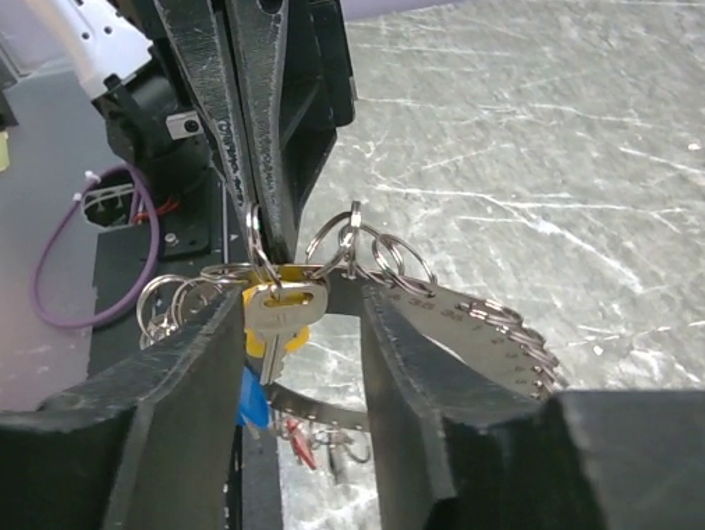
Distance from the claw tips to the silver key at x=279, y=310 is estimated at fourteen millimetres.
